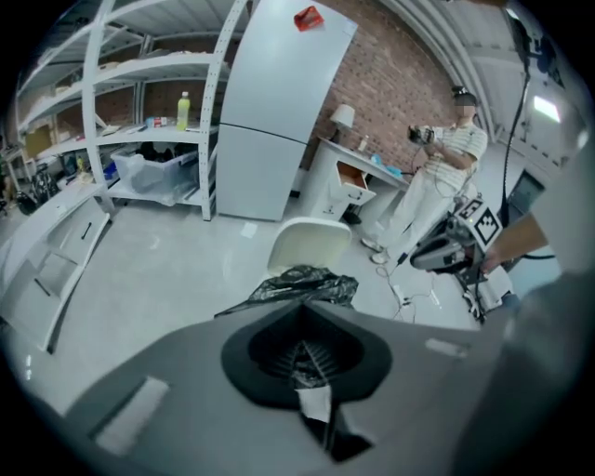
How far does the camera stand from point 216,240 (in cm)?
88.7

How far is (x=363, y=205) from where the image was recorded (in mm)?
1770

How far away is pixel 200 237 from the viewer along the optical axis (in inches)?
33.64

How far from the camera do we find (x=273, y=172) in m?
0.88

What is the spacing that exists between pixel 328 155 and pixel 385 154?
3.535 feet

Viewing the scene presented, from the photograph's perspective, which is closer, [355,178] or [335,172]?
[335,172]

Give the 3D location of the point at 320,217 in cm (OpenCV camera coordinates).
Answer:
(20.6, -15.1, 134.0)

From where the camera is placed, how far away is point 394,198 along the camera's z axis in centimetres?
142.3

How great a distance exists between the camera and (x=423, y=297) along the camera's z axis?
1.15 metres

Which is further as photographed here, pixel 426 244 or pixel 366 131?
pixel 366 131

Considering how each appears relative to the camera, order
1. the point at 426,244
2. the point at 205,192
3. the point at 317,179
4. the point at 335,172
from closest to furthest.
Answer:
the point at 426,244
the point at 205,192
the point at 335,172
the point at 317,179

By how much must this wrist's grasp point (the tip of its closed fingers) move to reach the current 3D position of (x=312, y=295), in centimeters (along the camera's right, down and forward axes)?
(2.7, 10.7, 23.0)

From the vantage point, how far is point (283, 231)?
278 millimetres

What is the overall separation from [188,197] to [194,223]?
20.3 cm

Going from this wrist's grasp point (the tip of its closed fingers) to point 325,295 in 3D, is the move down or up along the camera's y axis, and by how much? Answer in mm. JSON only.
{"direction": "down", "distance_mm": 114}

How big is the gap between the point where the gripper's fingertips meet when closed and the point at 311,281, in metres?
0.27

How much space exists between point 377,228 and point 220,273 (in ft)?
5.97

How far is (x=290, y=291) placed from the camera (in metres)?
0.34

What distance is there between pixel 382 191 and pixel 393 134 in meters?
0.78

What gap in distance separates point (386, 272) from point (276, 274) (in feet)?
4.23

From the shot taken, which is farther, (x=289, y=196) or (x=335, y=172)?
(x=289, y=196)

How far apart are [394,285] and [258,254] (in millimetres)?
1212

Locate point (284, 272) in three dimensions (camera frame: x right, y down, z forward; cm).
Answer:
(-3.8, 10.9, 36.7)

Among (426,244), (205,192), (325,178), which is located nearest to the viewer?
(426,244)

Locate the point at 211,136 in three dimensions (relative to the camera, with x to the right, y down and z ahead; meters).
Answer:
(-0.578, -0.639, 0.729)

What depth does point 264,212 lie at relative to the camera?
1.09m

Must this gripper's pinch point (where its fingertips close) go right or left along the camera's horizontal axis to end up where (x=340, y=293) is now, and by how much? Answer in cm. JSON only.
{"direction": "right", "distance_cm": 11.4}
